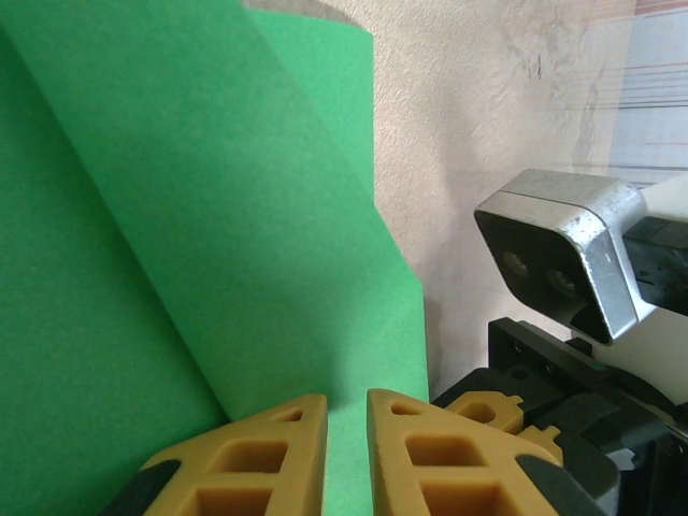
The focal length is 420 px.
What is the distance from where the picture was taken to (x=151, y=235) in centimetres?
6.1

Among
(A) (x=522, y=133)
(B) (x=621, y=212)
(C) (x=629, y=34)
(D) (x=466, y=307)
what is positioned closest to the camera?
(B) (x=621, y=212)

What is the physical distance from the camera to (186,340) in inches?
2.68

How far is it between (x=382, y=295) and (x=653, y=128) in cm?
56.4

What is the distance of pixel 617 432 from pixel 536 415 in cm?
2.3

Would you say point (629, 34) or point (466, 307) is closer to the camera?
point (466, 307)

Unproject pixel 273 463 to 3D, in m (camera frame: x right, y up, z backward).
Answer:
(-0.012, -0.037, -0.073)

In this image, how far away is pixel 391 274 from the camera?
0.329 ft

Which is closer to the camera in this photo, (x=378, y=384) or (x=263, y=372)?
(x=263, y=372)

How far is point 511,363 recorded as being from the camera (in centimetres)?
16.0

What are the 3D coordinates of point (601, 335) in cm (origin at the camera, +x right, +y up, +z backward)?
(7.2, -2.2, -11.5)

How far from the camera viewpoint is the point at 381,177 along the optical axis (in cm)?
10.8

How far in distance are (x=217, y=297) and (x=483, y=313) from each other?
0.158 m

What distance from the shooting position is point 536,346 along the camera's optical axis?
0.150 m

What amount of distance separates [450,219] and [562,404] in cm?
6.8

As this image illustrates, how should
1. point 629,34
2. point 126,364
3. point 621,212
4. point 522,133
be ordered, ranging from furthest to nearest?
point 629,34, point 522,133, point 621,212, point 126,364

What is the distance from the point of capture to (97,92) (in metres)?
0.051

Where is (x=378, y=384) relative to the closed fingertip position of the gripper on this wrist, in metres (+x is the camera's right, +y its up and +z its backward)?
(0.009, 0.001, -0.013)

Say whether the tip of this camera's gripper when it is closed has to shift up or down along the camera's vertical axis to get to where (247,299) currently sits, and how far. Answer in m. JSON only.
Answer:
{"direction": "up", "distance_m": 0.026}

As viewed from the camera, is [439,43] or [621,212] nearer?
[621,212]

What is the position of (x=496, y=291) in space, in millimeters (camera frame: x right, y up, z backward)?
(78, -18, -210)

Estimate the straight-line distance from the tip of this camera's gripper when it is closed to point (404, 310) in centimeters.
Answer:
2.9

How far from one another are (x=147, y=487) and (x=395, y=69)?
0.331 feet

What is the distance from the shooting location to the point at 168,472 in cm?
6.1

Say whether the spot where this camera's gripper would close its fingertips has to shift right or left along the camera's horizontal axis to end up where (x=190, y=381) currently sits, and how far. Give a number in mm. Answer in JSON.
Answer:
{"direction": "left", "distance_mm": 26}

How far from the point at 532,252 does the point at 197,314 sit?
0.091 m

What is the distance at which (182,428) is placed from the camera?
0.070 meters
